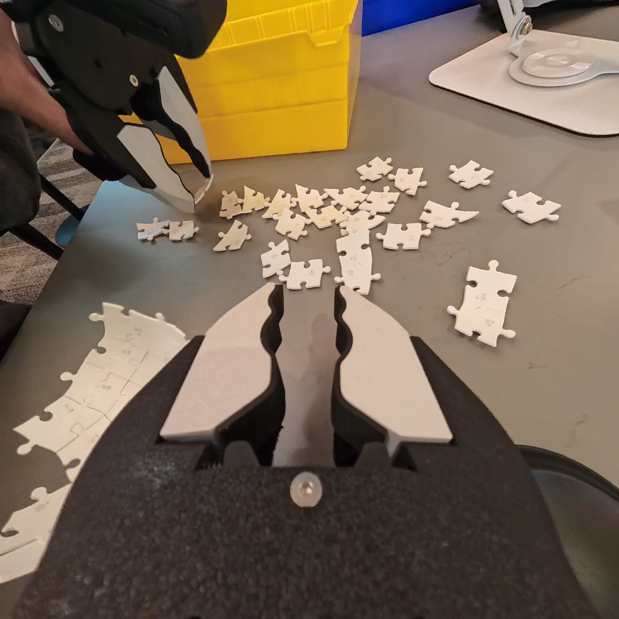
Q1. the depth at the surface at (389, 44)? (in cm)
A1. That's 41.6cm.

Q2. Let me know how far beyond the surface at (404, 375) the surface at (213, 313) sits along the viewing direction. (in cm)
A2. The surface at (213, 313) sits 13.3cm further back.

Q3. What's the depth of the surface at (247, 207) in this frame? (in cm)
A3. I'd say 26.9cm.

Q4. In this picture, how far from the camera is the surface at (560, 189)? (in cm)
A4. The camera is 20.9cm from the surface at (560, 189).

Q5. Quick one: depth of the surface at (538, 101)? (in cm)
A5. It's roughly 26.5cm from the lens.

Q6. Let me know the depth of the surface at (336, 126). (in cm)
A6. Estimated at 27.0cm.

